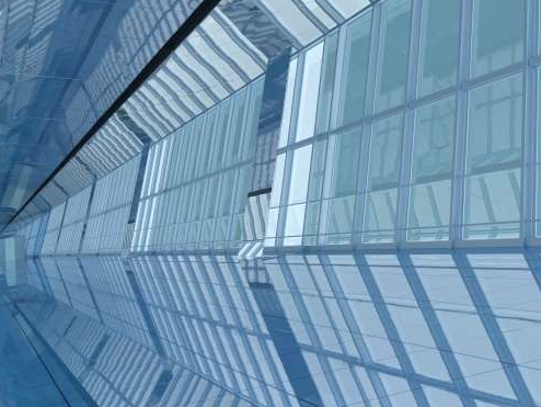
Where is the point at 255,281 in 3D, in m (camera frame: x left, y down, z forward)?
(0.20, 1.00, 14.20)

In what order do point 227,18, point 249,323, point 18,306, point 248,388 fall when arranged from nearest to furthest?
point 248,388
point 249,323
point 227,18
point 18,306

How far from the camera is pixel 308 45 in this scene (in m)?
20.8

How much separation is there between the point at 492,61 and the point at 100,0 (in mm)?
29182

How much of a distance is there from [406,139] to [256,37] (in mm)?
3419

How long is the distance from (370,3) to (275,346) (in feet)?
40.2

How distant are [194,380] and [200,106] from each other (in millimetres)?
24689

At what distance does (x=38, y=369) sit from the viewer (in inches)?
327

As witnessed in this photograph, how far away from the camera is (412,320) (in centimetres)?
740

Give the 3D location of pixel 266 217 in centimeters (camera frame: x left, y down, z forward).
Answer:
(7, 25, 2047)

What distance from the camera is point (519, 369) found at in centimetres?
503

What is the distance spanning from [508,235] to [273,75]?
18.3m

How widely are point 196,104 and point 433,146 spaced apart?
1211 centimetres

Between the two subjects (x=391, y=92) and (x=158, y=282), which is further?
(x=391, y=92)

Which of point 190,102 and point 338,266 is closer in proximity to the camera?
point 338,266

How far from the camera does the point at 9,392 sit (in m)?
7.27

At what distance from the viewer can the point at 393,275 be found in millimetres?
11382

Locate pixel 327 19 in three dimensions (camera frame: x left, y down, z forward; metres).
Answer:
(-1.14, -3.49, 18.53)

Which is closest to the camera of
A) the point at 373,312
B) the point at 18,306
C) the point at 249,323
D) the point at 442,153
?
the point at 373,312

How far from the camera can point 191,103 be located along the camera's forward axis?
28.0m

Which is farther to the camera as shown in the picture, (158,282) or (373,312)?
(158,282)

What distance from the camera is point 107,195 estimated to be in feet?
189

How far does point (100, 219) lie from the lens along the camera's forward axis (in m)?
57.4
